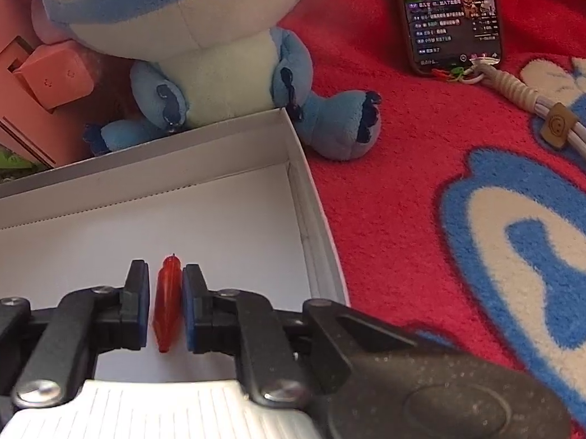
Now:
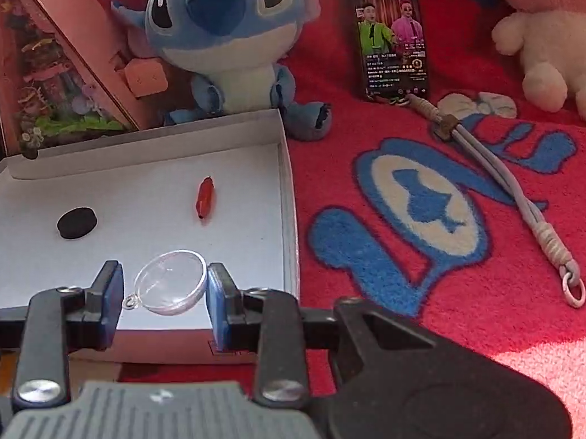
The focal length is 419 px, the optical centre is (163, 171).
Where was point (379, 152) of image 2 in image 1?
[470, 181]
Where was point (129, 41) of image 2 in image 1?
[33, 20]
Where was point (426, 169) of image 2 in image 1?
[553, 218]
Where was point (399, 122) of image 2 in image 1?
[481, 116]
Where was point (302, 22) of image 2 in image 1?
out of view
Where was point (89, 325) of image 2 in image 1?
on the gripper
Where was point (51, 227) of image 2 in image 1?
out of view
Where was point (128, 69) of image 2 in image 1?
[27, 67]
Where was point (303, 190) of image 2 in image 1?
[355, 284]
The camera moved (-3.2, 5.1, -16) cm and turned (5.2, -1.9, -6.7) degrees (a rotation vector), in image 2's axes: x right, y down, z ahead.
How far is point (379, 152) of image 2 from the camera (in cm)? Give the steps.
In image 1: (470, 181)
Lens distortion: too large to triangulate
Depth ≈ 30.7 cm
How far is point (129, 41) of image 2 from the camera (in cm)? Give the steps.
In image 1: (33, 20)
Lens distortion: too large to triangulate
Depth ≈ 42.4 cm
